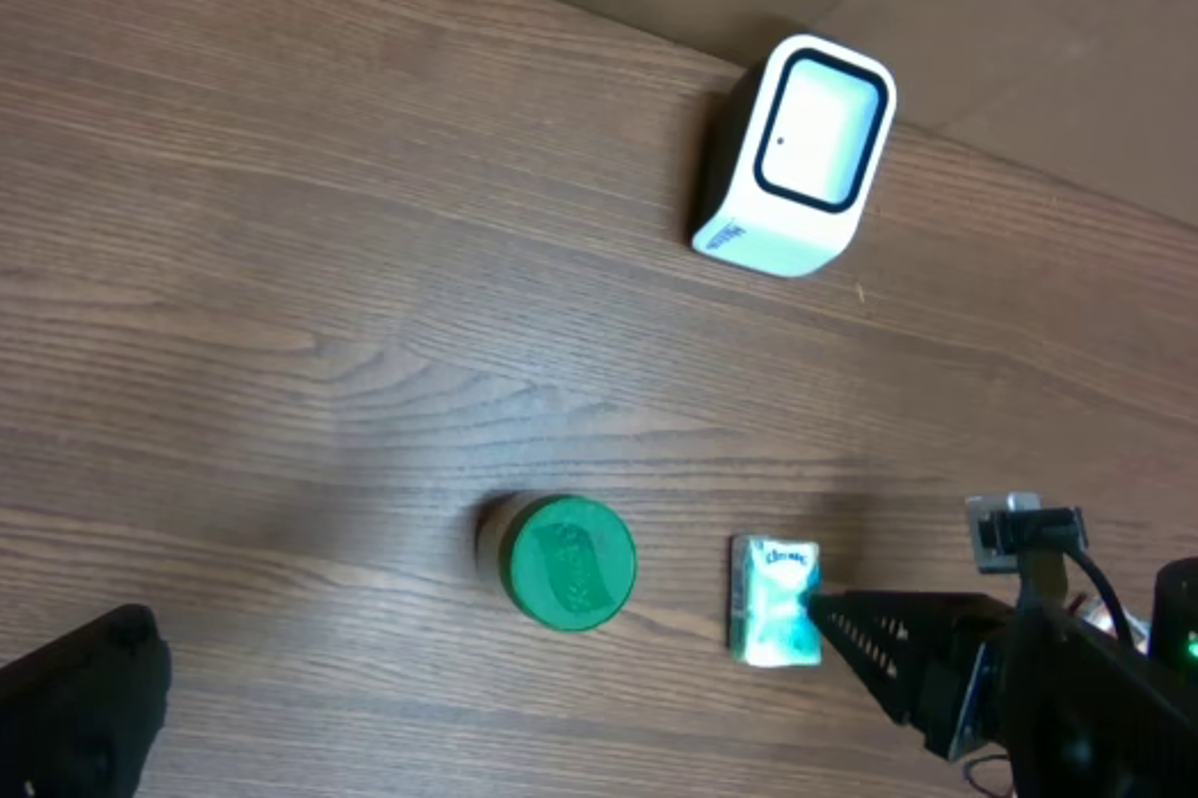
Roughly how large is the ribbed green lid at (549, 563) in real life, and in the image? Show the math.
True span ≈ 6.8 cm
Endpoints: (501, 563), (636, 563)
Apparent span = 636 - 501 = 135 px
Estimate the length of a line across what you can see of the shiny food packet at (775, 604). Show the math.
True span ≈ 7.7 cm
Endpoints: (775, 540), (775, 666)
Apparent span = 666 - 540 = 126 px
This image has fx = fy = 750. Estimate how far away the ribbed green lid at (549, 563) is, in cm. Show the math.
Depth = focal length · true span / apparent span = 750 · 6.8 / 135 = 37.8 cm
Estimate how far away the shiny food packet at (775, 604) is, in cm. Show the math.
Depth = focal length · true span / apparent span = 750 · 7.7 / 126 = 45.8 cm
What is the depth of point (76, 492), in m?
0.388
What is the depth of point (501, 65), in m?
0.477
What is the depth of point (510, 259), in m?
0.465
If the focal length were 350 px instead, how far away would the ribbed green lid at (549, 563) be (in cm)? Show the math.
Depth = focal length · true span / apparent span = 350 · 6.8 / 135 = 17.6 cm
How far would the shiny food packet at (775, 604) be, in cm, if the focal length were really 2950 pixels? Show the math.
Depth = focal length · true span / apparent span = 2950 · 7.7 / 126 = 180.3 cm
